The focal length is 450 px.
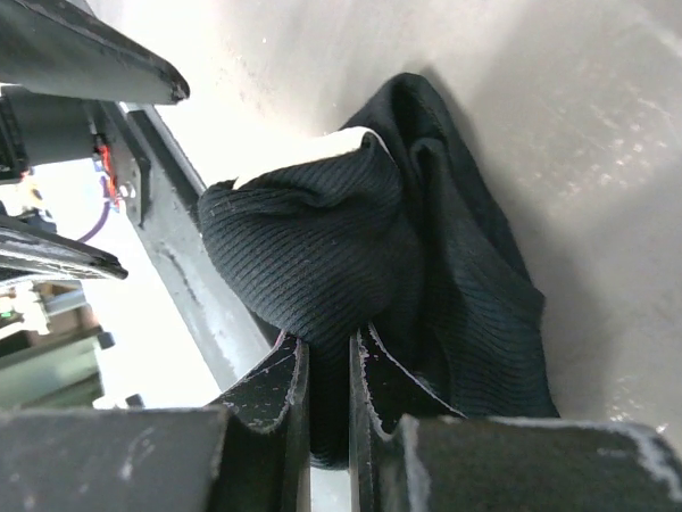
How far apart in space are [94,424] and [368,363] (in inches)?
2.80

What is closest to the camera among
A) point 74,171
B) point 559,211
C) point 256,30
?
point 559,211

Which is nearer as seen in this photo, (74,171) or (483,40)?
(483,40)

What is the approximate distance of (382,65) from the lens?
5.32 inches

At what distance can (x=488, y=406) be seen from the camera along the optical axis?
0.120m

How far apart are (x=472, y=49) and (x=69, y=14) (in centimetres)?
10.0

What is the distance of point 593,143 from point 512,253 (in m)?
0.032

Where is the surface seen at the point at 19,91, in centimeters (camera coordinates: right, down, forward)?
(-24.2, -12.4, 33.6)

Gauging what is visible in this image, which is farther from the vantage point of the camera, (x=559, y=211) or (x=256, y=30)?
(x=256, y=30)

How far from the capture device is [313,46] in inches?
6.16

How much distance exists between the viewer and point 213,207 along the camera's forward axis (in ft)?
0.396

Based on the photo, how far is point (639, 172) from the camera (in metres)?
0.091

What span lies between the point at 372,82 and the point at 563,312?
0.088m

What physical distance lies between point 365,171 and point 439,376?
6.3 cm

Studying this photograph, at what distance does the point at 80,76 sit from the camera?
12.7 centimetres

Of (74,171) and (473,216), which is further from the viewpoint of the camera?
(74,171)

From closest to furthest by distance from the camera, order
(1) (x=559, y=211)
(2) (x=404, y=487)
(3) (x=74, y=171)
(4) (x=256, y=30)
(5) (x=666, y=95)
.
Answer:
(2) (x=404, y=487)
(5) (x=666, y=95)
(1) (x=559, y=211)
(4) (x=256, y=30)
(3) (x=74, y=171)

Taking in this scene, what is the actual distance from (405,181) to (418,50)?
0.119 ft

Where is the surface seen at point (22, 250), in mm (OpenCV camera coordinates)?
(-73, -1, 102)

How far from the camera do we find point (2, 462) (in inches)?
1.24

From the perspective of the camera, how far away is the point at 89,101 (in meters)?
0.359

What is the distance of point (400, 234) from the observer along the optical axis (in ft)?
0.412

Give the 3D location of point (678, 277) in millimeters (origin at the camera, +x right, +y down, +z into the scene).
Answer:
(70, 4, 91)
